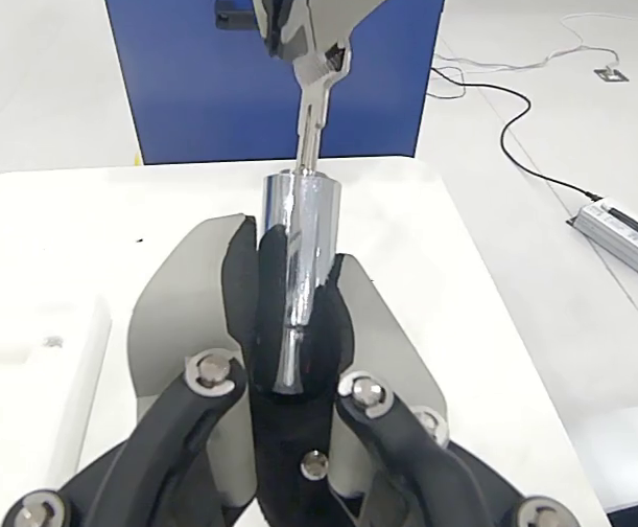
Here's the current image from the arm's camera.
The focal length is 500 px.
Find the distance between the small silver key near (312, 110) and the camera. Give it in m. 0.12 metres
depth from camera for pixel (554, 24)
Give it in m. 2.79 metres
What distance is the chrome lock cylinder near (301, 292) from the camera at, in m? 0.11 metres
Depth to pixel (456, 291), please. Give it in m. 0.50 metres
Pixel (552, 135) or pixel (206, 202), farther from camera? Pixel (552, 135)
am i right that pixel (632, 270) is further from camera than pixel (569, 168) Nope
